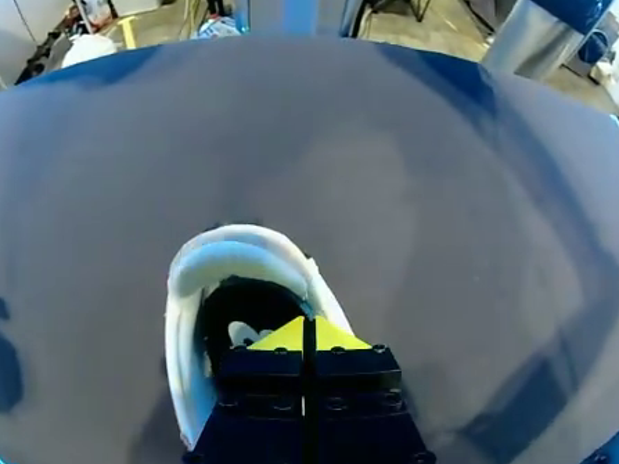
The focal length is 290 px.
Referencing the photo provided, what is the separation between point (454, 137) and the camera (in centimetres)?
26.9

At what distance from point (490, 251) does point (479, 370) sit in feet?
0.356

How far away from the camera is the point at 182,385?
103 millimetres

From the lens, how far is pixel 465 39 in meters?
1.599

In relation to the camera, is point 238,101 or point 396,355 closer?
point 396,355

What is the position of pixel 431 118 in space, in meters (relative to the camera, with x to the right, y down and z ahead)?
(0.129, -0.118, 0.273)

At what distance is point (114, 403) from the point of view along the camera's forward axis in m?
0.162

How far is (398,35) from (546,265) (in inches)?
71.09

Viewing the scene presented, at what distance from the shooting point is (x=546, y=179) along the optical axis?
271 millimetres

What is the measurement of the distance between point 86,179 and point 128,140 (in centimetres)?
5.6

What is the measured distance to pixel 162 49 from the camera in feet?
0.893

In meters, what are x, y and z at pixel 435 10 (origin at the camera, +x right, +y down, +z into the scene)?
(1.030, -1.761, 1.696)

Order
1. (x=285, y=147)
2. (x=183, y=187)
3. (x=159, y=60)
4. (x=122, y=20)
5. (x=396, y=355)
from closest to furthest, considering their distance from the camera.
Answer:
(x=396, y=355) → (x=183, y=187) → (x=285, y=147) → (x=159, y=60) → (x=122, y=20)

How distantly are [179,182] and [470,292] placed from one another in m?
0.262

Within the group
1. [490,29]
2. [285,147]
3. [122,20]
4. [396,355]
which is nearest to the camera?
[396,355]

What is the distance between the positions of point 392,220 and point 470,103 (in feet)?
0.659

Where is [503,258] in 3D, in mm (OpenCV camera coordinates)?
(182, 29, 232)

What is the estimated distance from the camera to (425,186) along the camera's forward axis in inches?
9.68

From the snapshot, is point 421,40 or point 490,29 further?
point 490,29

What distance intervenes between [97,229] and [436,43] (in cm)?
207.0

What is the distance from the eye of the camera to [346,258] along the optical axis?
0.219 meters

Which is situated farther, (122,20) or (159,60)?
(122,20)

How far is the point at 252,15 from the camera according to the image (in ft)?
1.802
